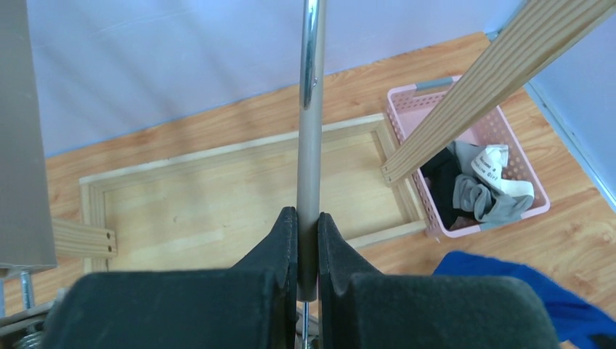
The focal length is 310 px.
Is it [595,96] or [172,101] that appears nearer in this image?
[172,101]

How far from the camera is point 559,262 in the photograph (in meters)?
0.58

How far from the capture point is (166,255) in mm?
541

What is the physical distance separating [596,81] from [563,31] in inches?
24.77

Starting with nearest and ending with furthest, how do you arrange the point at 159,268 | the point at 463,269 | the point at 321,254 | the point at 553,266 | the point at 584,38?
the point at 321,254
the point at 463,269
the point at 159,268
the point at 553,266
the point at 584,38

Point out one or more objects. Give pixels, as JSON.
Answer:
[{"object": "hanger", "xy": [309, 145]}]

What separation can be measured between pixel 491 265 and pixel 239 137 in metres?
0.49

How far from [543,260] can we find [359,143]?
0.41m

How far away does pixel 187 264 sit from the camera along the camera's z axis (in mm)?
539

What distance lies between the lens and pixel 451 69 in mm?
732

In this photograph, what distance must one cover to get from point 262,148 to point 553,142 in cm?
62.7

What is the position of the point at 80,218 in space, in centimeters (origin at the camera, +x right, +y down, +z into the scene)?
(-38.1, 6.7, 50.8)

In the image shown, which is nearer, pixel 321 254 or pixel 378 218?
pixel 321 254

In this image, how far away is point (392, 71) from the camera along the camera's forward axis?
71.8 centimetres

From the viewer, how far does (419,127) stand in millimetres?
442

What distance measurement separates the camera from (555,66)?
2.410 ft

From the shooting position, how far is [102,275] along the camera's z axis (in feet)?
0.11

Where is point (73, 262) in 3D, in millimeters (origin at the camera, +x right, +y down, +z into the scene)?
(-411, 146, 531)
